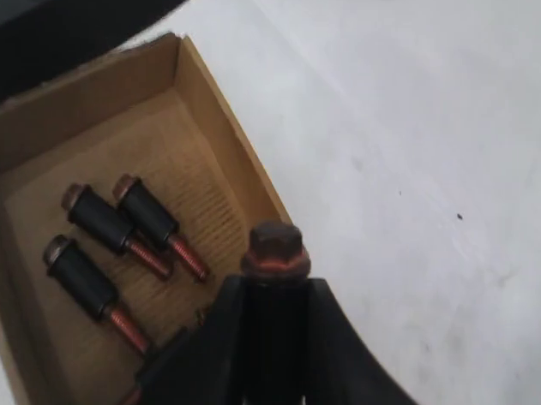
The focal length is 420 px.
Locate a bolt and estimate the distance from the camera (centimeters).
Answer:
(274, 253), 10.7 centimeters

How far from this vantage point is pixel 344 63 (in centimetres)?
39.6

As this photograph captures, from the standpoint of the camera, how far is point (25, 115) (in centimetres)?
24.8

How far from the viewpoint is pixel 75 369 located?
24.3 centimetres

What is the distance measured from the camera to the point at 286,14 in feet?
1.32

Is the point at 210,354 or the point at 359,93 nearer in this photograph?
the point at 210,354

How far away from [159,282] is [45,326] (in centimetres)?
6.6

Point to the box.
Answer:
(226, 139)

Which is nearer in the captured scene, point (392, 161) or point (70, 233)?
point (70, 233)

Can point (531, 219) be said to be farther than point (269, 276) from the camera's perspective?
Yes

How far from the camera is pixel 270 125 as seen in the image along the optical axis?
0.35 m

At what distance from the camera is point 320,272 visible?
0.982ft

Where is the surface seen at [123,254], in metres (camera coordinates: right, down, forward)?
(-0.090, 0.032, 0.263)

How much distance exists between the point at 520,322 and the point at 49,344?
32.0 centimetres

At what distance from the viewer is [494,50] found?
1.481 feet

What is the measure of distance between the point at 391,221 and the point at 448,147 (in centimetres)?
10.4

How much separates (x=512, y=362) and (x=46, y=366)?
301mm

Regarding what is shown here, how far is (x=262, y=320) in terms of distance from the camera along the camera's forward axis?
0.11 metres

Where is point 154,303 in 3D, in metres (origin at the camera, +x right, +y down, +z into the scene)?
(-0.070, 0.061, 0.262)
